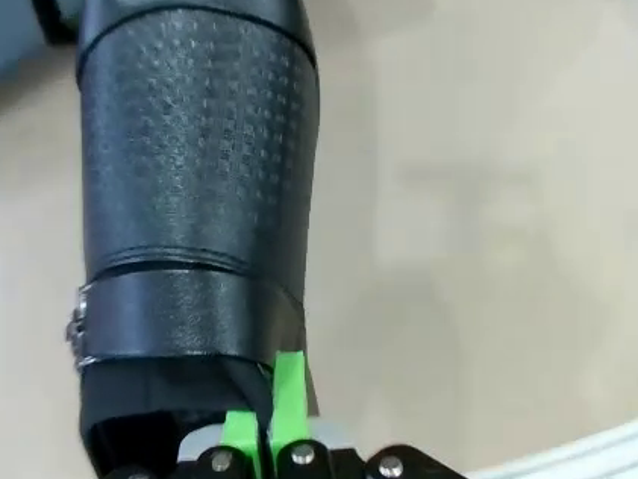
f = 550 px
Tell me the distance between the camera and the point at (x=420, y=285). In inches, please.
13.1 in.

Tell me the distance between the camera and the point at (x=179, y=326). In inches, please.
4.8 in.

Tell me the distance between the camera and the point at (x=599, y=219). In inches, please.
12.1 in.

Tell me the distance between the camera and the point at (x=146, y=172). In inches, please.
5.1 in.

Tell me the distance between the camera and the point at (x=244, y=75). In inches, please.
5.4 in.

Tell me the distance between the camera and the point at (x=496, y=457). In inches, please.
12.9 in.

